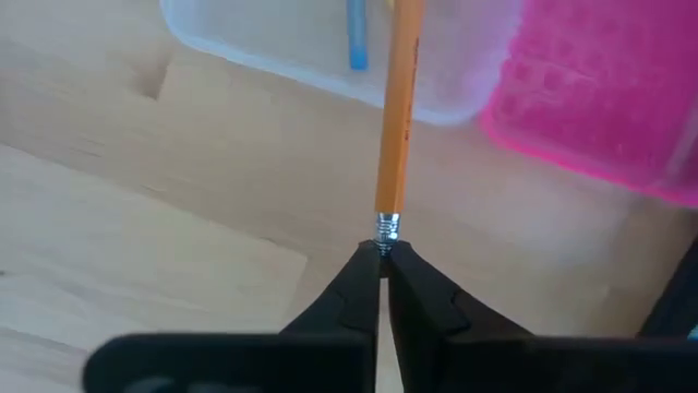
the point at [508, 245] range from camera: 198 mm.
depth to the point at [564, 249]: 201 mm.
the point at [553, 290] z distance from camera: 207 mm.
the point at [81, 95] depth value: 165 mm.
the point at [508, 245] / the point at [564, 249] distance: 34 mm.
camera-to-point at [183, 278] distance: 186 mm.
distance the point at [106, 32] to the point at [183, 278]: 124 mm.
